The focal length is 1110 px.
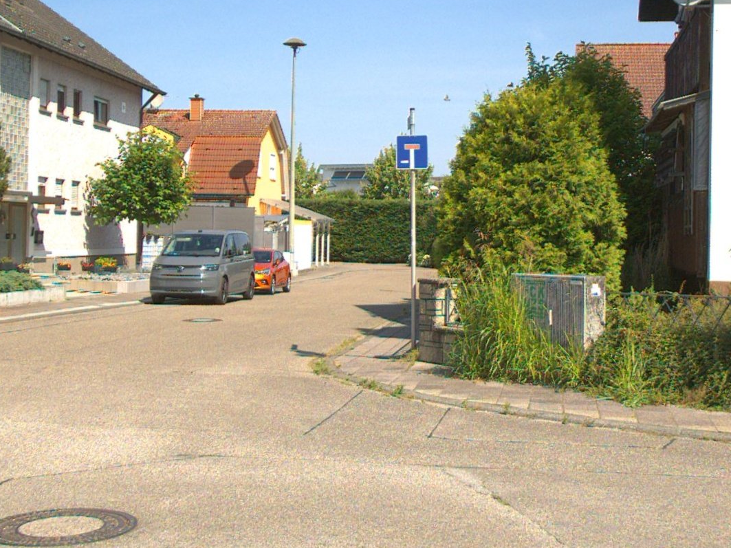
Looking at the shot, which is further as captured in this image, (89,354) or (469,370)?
(89,354)

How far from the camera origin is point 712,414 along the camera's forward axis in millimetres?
9667

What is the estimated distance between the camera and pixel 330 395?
11252 mm

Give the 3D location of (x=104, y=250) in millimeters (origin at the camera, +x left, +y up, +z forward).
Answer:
(9008, 766, 38450)

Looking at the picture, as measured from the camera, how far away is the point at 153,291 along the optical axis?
28641 millimetres

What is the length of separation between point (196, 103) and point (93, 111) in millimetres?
25579

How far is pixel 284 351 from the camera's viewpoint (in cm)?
1645

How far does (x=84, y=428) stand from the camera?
9062 mm

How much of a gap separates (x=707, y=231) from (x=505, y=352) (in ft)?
20.5

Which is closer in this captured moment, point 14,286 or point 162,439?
point 162,439

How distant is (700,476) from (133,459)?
3899 millimetres

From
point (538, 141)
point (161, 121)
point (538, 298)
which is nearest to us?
point (538, 298)

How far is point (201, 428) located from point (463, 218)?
930 centimetres

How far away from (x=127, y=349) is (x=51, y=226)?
19418 mm

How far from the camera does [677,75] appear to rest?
789 inches

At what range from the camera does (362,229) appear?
76236 millimetres

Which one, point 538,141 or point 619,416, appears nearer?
point 619,416

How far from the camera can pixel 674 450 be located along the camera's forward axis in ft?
27.4

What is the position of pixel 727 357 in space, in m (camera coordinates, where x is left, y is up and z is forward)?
(-3.36, -0.74, 10.32)

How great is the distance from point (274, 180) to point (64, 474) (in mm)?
58450

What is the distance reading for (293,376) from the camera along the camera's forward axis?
512 inches

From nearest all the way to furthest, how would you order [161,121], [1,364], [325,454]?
[325,454] < [1,364] < [161,121]

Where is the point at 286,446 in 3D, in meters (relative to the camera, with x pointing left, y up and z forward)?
(0.59, -1.23, 8.36)
